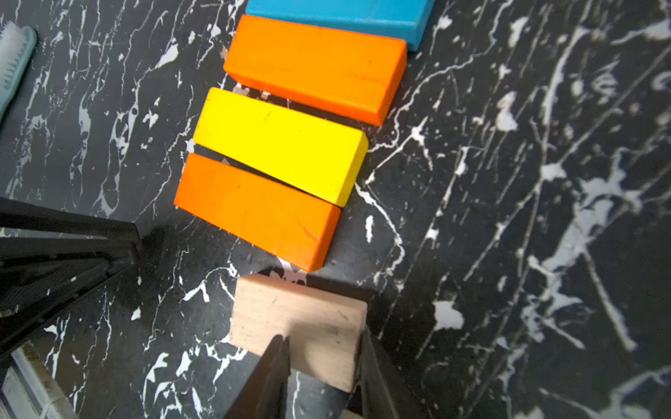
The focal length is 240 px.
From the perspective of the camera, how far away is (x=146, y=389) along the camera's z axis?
0.456ft

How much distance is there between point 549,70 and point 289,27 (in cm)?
10.7

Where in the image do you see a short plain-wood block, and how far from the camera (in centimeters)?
(290,311), 9.3 centimeters

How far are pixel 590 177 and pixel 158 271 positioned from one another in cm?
20.8

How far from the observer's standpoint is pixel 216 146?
0.12 meters

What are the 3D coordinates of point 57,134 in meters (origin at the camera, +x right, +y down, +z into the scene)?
(-0.229, -0.062, 0.200)

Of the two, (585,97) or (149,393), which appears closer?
(585,97)

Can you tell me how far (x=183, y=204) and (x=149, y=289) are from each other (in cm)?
6.3

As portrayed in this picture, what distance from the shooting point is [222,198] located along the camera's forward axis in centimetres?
11.3

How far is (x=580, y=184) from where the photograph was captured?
81mm

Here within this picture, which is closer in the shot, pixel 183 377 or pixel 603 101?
pixel 603 101

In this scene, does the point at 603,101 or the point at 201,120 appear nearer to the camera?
the point at 603,101

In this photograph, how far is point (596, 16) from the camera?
0.08m

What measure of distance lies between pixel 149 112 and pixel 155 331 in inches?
5.27

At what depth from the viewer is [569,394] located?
3.01 inches

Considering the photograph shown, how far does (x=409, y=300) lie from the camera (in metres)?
0.10

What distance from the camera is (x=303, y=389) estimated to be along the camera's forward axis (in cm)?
10.6

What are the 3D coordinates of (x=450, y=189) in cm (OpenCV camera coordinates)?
(5.0, -0.8, 9.4)
